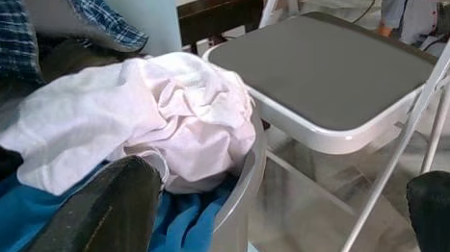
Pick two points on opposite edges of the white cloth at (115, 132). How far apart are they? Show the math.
Real size ≈ 17.0 cm
Edge pixels: (3, 147), (250, 114)
Apparent size = sqrt((250 - 3)^2 + (147 - 114)^2) = 249 px
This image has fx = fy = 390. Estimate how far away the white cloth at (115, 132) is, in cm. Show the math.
Depth = focal length * real size / apparent size = 390 * 17.0 / 249 = 26.6 cm
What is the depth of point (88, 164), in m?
0.24
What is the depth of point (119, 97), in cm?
25.8
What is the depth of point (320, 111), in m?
0.64
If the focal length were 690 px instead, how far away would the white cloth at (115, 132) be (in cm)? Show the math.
Depth = focal length * real size / apparent size = 690 * 17.0 / 249 = 47.1 cm
